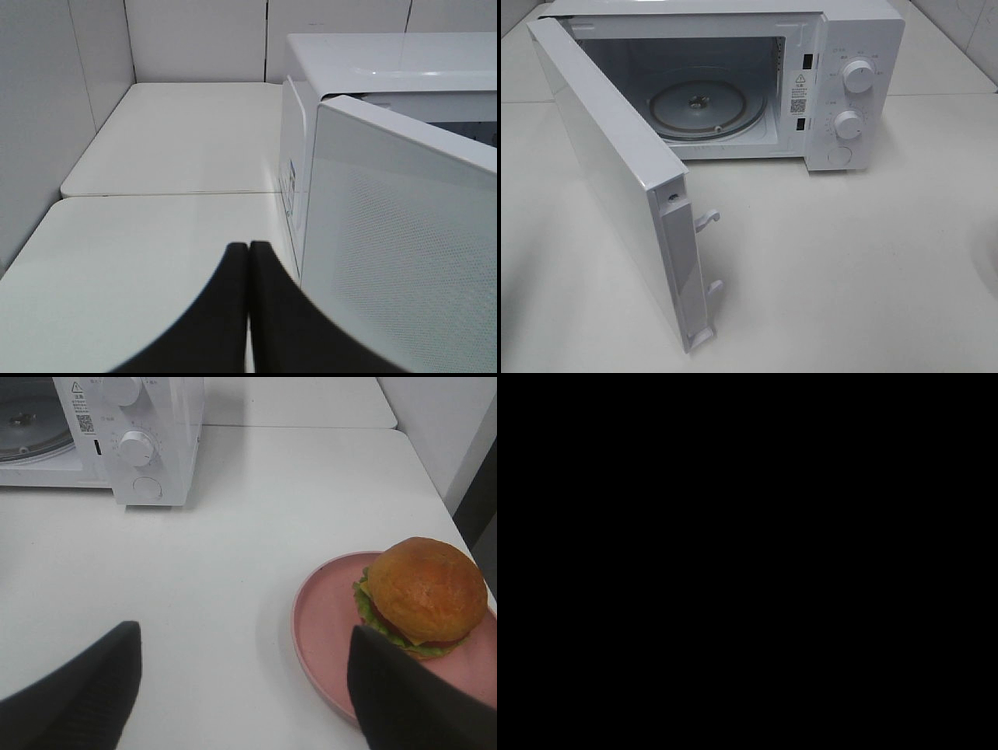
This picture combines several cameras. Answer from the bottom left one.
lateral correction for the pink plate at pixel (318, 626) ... right
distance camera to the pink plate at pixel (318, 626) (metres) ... 0.39
